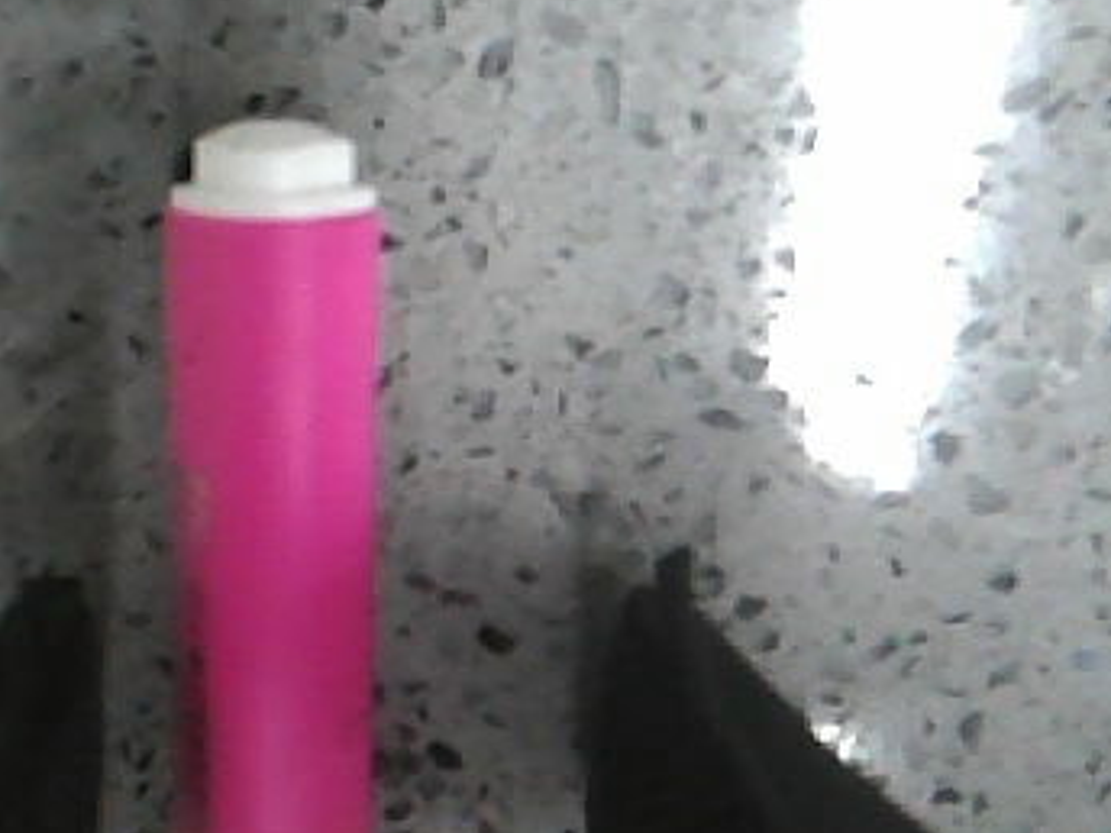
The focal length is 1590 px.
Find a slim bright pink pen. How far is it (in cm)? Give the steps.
Position in the image: (276, 221)
Endpoints: (185, 602), (373, 602)
Size in pixels = 373 - 185 = 188 px
Physical size ≈ 1.4 cm
Distance from the camera = focal length * physical size / size in pixels = 1590 * 1.4 / 188 = 11.8 cm
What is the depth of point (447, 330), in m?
0.129
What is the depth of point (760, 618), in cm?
12.9
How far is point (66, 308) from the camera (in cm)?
13.1
